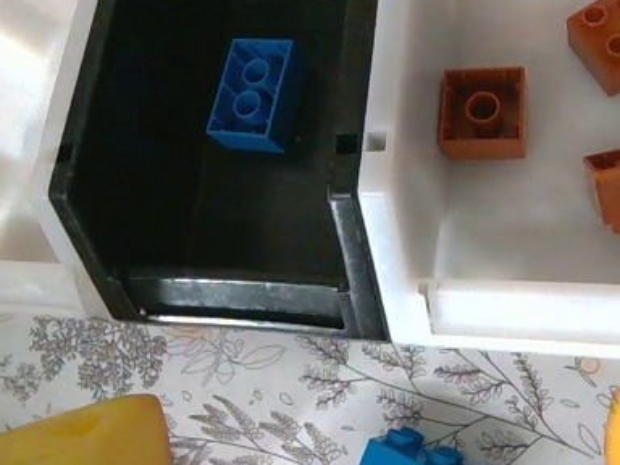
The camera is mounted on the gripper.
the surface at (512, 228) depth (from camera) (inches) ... 9.6
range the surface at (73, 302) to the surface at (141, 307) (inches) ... 1.3
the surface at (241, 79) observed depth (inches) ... 11.6
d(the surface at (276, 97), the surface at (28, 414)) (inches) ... 7.6
